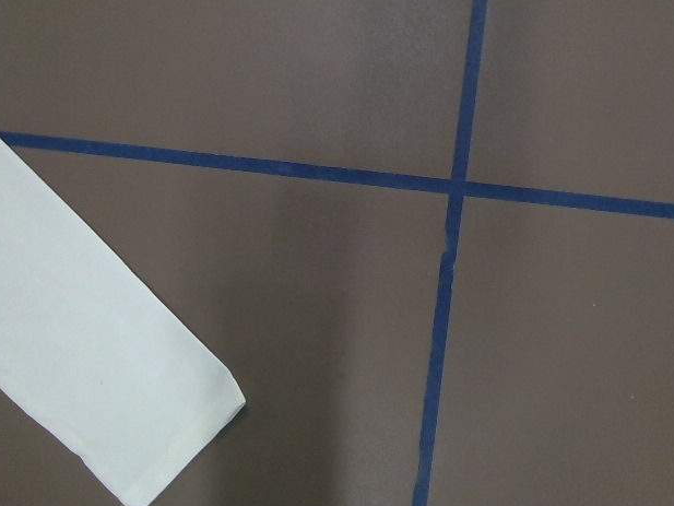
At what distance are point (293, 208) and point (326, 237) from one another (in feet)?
0.102

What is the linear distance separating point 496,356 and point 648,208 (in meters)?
0.143

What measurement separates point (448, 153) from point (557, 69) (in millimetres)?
94

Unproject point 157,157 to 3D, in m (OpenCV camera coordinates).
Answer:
(-0.128, -0.068, 0.363)

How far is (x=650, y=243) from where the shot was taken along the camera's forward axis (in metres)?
0.337

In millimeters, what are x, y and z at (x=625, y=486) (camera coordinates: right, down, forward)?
(192, 156, 334)

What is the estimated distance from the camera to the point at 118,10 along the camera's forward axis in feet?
1.210

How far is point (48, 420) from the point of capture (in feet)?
1.190

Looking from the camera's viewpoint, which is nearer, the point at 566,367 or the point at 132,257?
the point at 566,367

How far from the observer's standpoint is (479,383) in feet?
1.124

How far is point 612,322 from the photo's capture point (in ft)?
1.107

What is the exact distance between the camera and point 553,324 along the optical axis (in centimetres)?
34.0

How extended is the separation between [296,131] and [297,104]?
19 mm

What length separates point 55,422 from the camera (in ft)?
1.188

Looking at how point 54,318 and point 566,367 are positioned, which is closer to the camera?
point 566,367

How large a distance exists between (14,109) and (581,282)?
1.386 feet

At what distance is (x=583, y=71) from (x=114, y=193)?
1.114 feet

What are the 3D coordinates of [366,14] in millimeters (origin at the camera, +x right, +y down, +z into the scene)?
(21, -168, 355)

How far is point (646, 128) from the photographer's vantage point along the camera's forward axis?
0.339 meters

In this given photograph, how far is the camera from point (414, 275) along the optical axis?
1.140 ft
